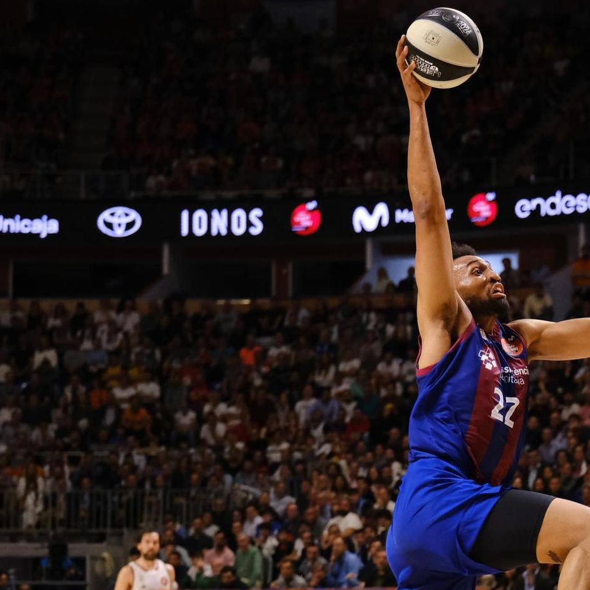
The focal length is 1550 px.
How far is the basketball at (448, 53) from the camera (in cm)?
548.4
